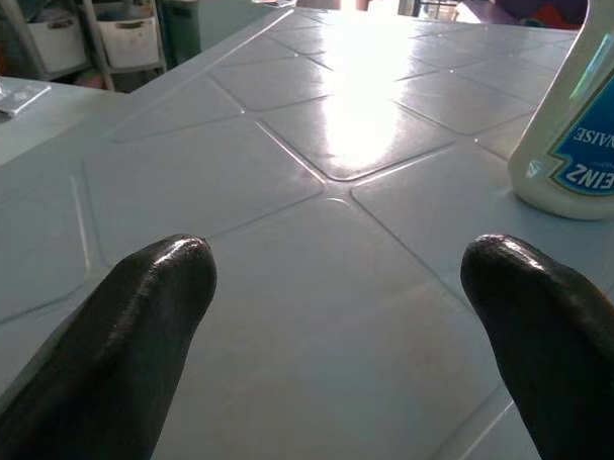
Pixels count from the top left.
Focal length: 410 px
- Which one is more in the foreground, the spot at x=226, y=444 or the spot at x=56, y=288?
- Should be the spot at x=226, y=444.
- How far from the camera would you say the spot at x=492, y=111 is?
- Roughly 30.2 cm from the viewpoint.
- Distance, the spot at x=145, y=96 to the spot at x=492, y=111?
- The distance is about 25.2 cm.
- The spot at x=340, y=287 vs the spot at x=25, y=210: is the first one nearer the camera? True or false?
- True
